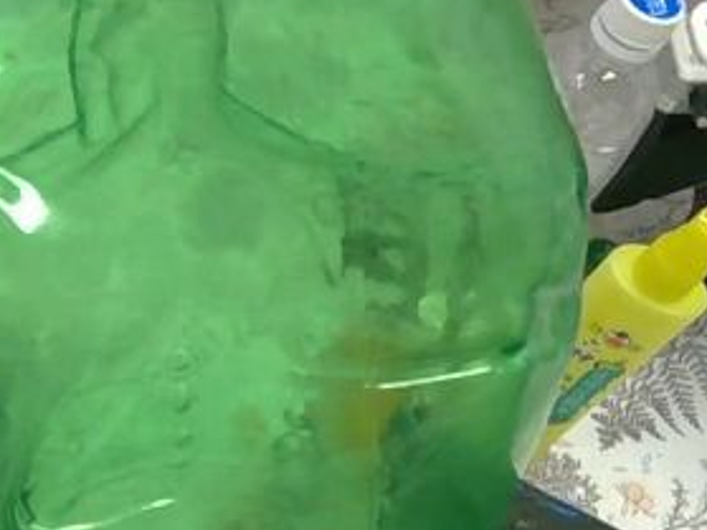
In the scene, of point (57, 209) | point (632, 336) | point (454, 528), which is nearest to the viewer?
point (57, 209)

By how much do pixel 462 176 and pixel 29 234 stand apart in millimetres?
28

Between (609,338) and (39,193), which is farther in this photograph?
(609,338)

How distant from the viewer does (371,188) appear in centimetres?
6.3

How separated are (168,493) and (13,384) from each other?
1.2 cm

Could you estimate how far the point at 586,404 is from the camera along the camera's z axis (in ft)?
1.578

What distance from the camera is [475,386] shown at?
2.80 inches

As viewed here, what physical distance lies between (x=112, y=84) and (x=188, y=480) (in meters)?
0.026

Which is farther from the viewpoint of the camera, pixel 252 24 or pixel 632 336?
pixel 632 336

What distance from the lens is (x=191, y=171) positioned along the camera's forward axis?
0.060m

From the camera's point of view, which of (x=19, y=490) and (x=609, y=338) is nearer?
(x=19, y=490)

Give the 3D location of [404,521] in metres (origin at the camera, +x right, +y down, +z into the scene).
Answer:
(0.004, 0.019, 0.073)

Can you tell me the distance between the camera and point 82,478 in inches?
2.48

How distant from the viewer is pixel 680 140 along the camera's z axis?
57.4cm

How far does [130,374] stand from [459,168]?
0.083 feet

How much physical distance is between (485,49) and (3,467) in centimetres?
4.3

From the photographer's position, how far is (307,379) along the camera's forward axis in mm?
63

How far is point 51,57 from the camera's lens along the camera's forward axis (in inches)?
2.35

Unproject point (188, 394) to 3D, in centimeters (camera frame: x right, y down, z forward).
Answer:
(-1.0, 0.8, 6.1)

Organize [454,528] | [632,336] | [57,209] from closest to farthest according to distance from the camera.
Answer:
[57,209], [454,528], [632,336]

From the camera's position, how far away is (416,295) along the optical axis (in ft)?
0.216

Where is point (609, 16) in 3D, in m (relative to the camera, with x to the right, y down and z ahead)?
(0.109, -0.107, 0.455)
